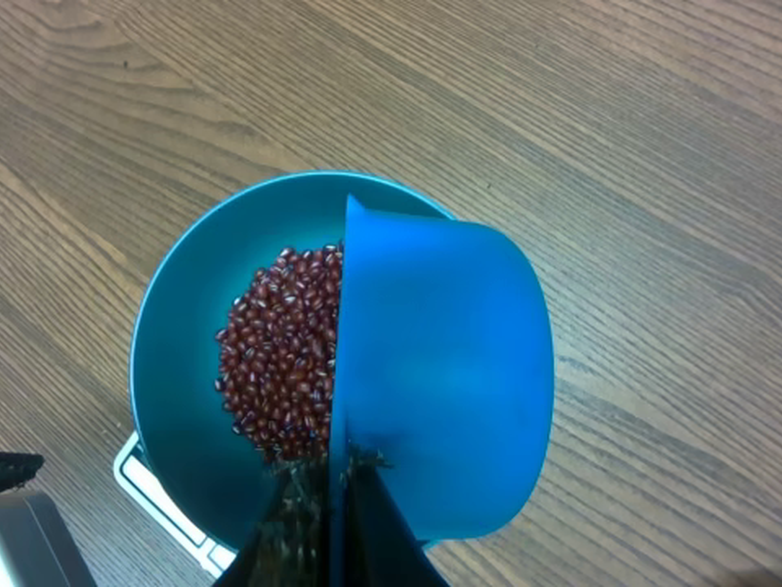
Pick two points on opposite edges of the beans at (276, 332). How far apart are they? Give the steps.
Physical size: about 10.9 cm
Edges: (268, 462), (282, 252)
Size in pixels = sqrt((282 - 268)^2 + (462 - 252)^2) = 210 px
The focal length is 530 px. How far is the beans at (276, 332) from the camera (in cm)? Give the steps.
Depth = focal length * physical size / size in pixels = 530 * 10.9 / 210 = 27.5 cm
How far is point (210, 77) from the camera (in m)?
0.360
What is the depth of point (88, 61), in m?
0.374
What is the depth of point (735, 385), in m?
0.291
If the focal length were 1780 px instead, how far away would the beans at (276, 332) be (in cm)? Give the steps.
Depth = focal length * physical size / size in pixels = 1780 * 10.9 / 210 = 92.4 cm
